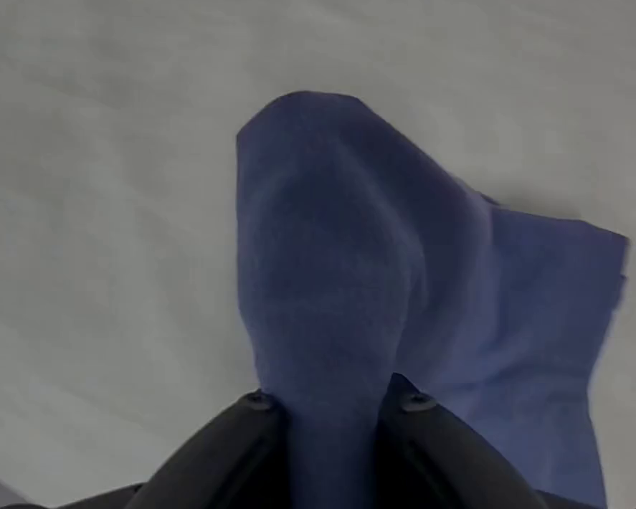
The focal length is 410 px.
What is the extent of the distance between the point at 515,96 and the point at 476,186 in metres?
0.08

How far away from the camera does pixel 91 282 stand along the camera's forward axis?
0.20 meters

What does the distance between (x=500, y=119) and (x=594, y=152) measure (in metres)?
0.08

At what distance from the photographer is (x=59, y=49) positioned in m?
0.23

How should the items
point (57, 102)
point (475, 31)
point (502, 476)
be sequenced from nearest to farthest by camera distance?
point (502, 476)
point (57, 102)
point (475, 31)

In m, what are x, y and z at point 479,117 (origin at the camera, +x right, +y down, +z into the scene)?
(0.104, -0.086, 0.237)

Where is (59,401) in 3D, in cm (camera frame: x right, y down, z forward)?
(-14.3, 8.6, 19.0)

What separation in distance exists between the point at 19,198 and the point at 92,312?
0.295 ft

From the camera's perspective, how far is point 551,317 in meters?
0.20

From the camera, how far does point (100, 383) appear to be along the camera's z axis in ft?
0.64

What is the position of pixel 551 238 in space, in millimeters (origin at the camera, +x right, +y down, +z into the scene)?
(130, -6, 204)

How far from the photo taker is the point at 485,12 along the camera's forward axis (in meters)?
0.26

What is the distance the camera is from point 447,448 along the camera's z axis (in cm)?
7.5

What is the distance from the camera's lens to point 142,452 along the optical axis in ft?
0.62

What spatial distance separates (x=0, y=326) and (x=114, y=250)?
0.09 m

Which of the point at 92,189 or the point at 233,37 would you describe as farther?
the point at 233,37

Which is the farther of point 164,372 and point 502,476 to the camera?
point 164,372

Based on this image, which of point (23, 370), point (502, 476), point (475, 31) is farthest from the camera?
point (475, 31)

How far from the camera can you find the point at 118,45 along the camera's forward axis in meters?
0.23

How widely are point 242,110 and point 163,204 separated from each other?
72mm

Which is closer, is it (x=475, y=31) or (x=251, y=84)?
(x=251, y=84)

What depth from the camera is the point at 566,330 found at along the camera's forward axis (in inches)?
8.03

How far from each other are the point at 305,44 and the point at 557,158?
18.6 centimetres
